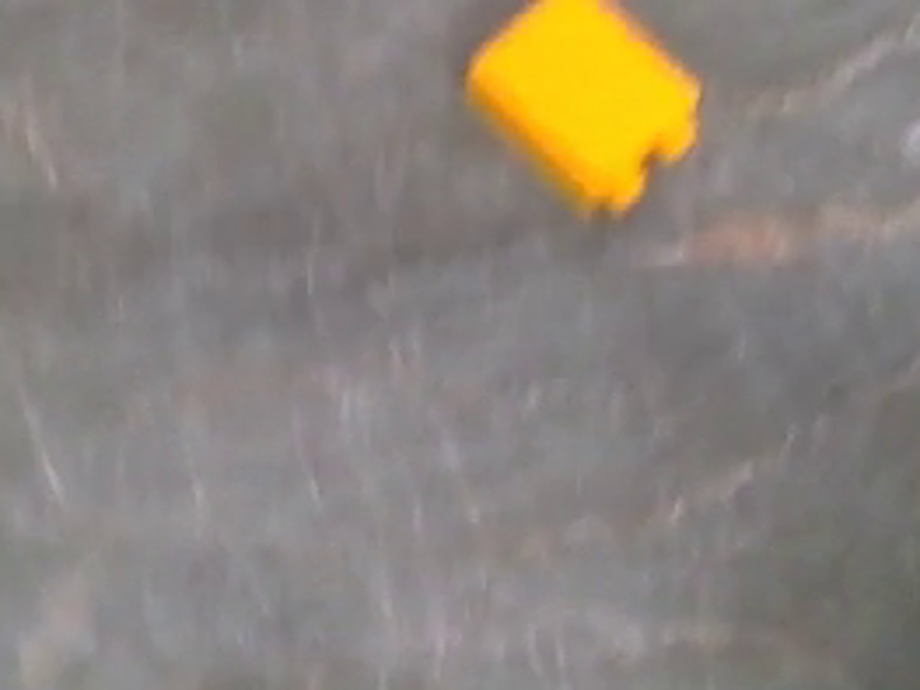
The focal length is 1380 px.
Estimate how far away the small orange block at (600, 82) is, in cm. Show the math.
True size ≈ 3.6 cm
Edges: (529, 156), (648, 33)
Size in the image = √((648 - 529)² + (156 - 33)²) = 171 px
Distance = focal length × true size / size in the image = 1380 × 3.6 / 171 = 29.1 cm
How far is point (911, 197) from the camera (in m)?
0.303
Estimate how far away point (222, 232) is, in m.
0.290
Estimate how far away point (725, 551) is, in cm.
28.1
